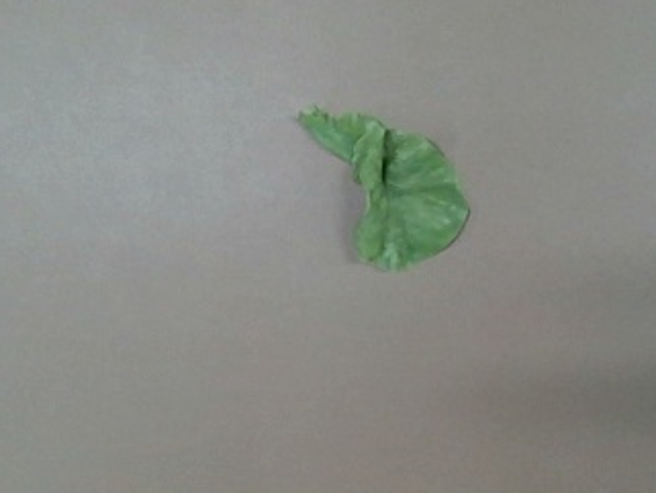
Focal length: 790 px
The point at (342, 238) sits 62.7 centimeters from the camera.
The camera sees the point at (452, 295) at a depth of 62.1 centimeters.
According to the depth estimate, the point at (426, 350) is 62.6 centimeters from the camera.
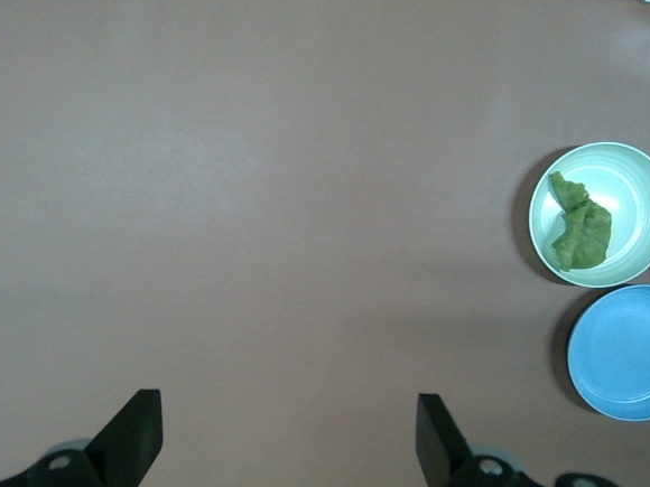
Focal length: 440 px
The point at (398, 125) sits 60.7 centimeters from the camera.
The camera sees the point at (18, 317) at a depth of 61.7 centimeters.
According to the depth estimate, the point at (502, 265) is 62.5 centimeters from the camera.
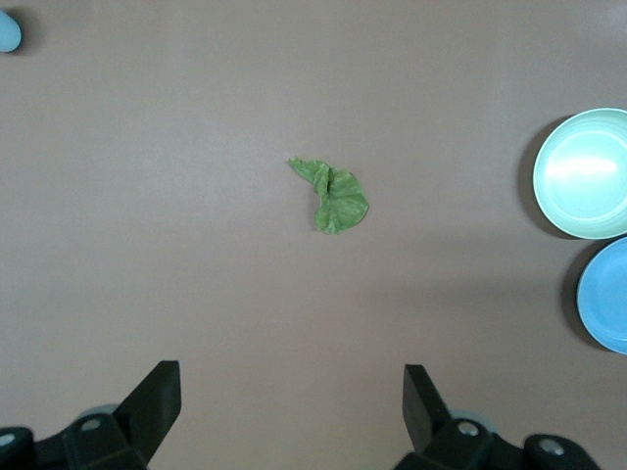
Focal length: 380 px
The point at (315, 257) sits 64.1 centimeters from the camera.
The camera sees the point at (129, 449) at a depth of 8.8 centimeters.
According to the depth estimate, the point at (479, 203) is 61.7 centimeters from the camera.
